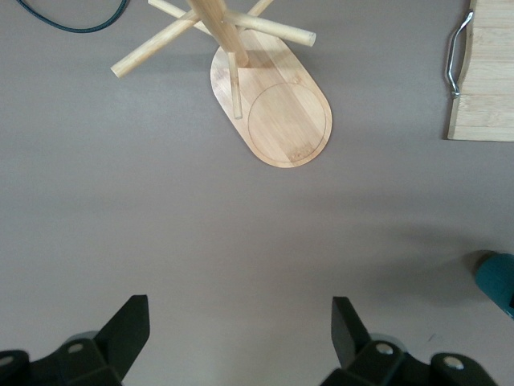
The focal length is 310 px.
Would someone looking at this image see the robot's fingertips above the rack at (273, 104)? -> No.
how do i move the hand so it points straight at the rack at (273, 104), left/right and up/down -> Right: 3.1 cm and up: 17.4 cm.
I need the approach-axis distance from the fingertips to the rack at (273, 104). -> 32.6 cm.
